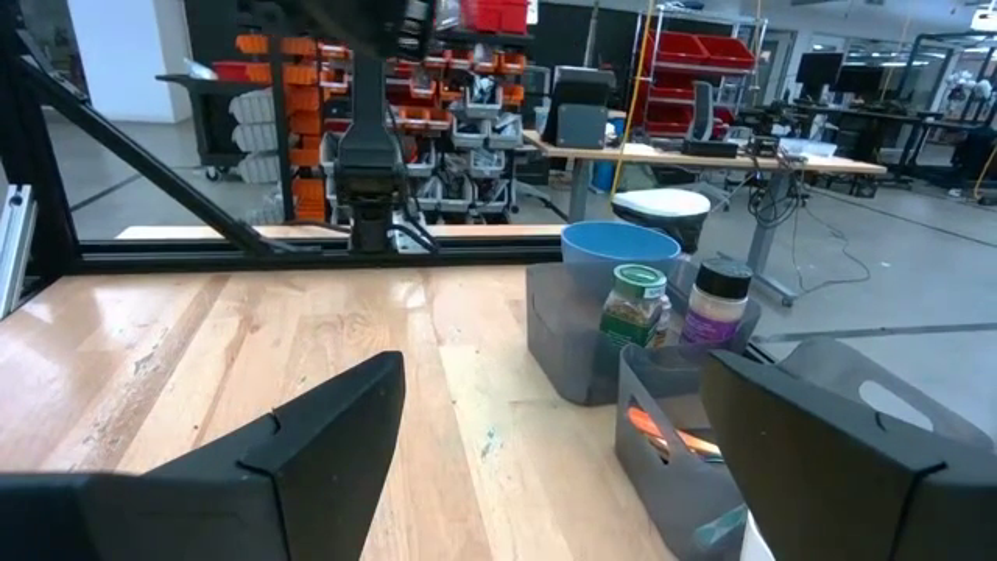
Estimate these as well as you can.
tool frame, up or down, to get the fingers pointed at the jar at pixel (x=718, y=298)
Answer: Down
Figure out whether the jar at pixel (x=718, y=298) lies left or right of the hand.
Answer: Right
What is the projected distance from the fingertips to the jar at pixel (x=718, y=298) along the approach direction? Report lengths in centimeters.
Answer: 31.0 cm
